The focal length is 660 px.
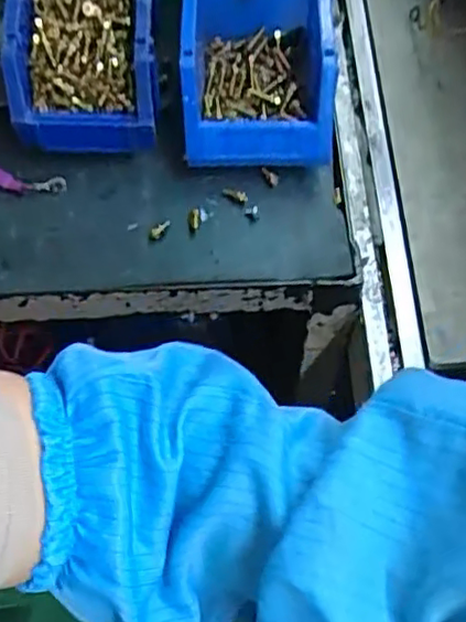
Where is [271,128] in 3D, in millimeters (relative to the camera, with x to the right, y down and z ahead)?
(30, -129, 516)

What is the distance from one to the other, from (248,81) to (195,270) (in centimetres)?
18.5

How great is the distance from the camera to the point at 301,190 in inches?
21.18

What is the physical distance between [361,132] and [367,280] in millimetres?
154

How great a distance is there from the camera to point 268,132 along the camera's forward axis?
20.32 inches

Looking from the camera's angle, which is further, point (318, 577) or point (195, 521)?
point (195, 521)

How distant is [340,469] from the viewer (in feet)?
0.688

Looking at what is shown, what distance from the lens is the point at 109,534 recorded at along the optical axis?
20.8 centimetres

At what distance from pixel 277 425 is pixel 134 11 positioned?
0.409 meters

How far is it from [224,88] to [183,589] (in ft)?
1.415

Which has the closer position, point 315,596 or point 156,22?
point 315,596

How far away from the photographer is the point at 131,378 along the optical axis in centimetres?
23.4

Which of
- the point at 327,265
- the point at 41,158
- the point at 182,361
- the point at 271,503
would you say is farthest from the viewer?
the point at 41,158

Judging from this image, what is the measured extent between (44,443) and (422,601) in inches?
5.11

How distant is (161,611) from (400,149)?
45.2 cm

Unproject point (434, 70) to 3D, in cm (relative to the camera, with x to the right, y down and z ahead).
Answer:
(18.0, -20.7, 62.7)

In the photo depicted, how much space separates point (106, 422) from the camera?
0.222 meters

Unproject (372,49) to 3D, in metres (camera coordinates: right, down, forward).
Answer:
(0.134, -0.240, 0.673)

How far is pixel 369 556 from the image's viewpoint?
200 millimetres

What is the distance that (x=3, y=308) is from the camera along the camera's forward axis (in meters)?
0.499

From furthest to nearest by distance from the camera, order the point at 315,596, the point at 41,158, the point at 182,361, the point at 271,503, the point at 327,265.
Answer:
the point at 41,158 > the point at 327,265 > the point at 182,361 > the point at 271,503 > the point at 315,596

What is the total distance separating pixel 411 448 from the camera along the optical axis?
0.695ft
